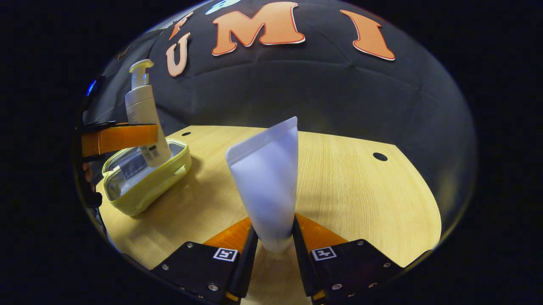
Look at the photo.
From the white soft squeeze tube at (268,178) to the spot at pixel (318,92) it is 42.3 cm.
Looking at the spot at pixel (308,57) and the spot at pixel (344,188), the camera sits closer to the spot at pixel (344,188).
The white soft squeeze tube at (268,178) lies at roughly 7.1 cm from the camera.
